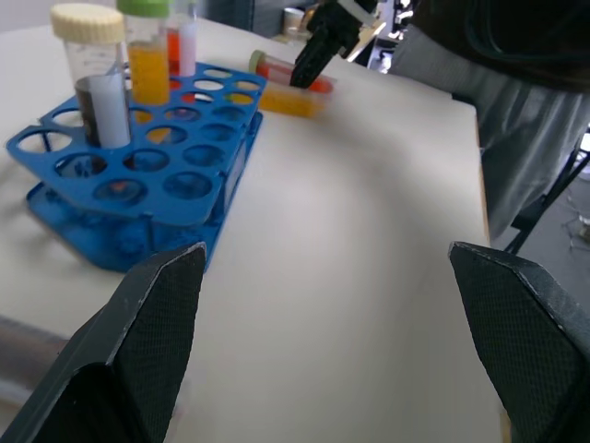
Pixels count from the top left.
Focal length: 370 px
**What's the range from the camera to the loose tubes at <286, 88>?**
43.8 cm

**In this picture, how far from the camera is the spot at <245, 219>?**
27.6 cm

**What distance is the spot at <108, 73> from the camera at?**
20.2 cm

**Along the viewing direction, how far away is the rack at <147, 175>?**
21.3 cm

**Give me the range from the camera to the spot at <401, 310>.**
23.2 cm

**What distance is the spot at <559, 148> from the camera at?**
70.7 cm

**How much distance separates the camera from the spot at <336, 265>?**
25.3 cm

